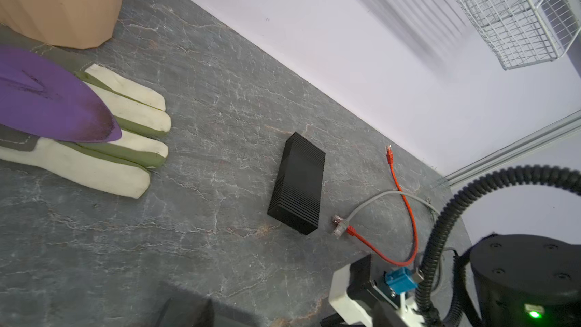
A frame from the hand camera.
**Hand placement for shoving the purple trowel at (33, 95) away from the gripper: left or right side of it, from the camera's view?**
Right

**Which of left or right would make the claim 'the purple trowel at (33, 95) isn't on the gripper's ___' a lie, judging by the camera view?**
Left

